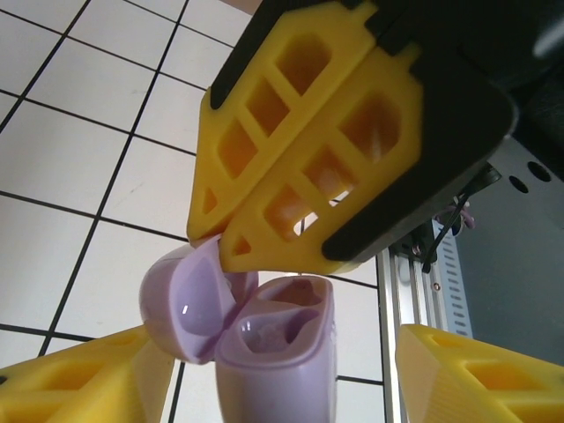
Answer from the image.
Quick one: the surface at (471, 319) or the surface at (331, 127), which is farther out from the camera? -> The surface at (471, 319).
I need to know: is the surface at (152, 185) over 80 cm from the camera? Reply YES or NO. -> NO.
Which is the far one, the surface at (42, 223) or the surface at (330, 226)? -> The surface at (42, 223).
